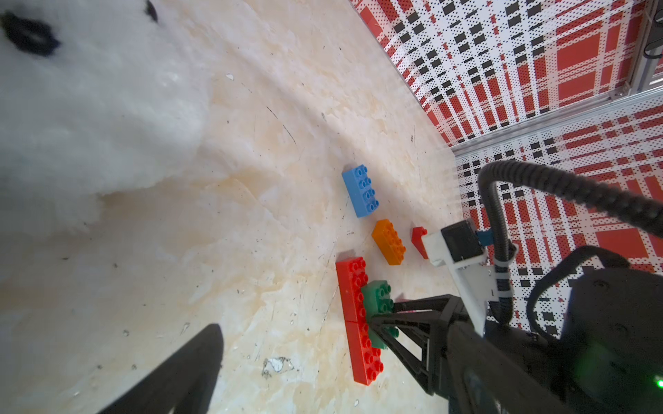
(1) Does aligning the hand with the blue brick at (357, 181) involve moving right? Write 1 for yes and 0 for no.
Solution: 1
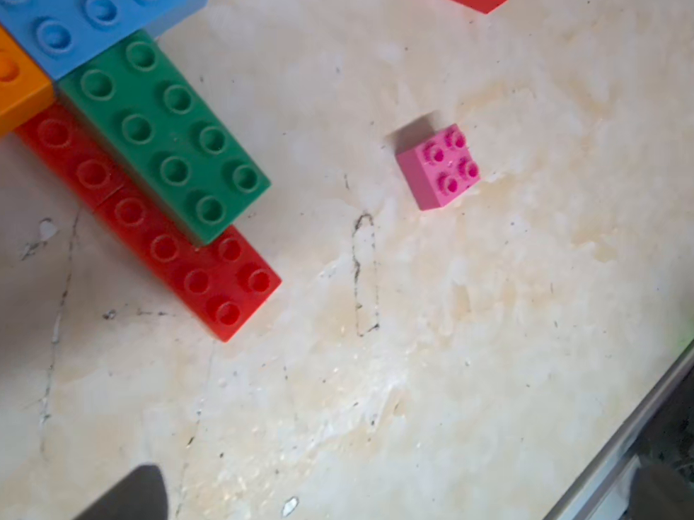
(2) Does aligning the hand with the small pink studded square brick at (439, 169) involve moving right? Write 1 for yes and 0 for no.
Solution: 1
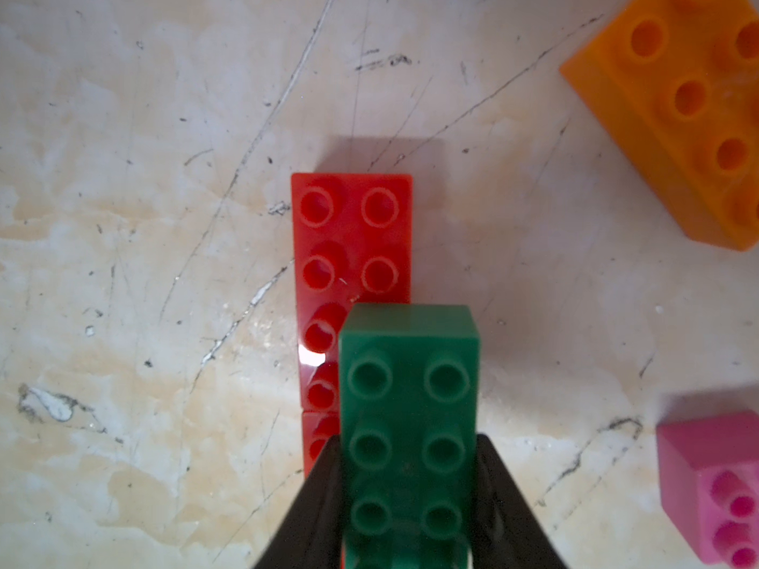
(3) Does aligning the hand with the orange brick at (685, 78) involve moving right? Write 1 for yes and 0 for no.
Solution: 1
